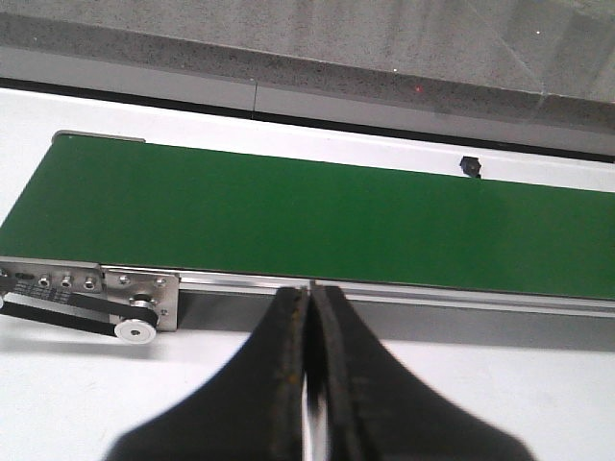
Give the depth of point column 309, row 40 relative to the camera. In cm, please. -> around 61.9 centimeters
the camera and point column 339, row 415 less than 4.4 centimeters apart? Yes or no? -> no
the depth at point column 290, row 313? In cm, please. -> around 10.4 centimeters
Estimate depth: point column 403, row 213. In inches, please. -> around 16.8 inches
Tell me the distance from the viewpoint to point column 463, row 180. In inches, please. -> around 19.0 inches
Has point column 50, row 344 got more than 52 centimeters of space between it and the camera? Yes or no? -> no
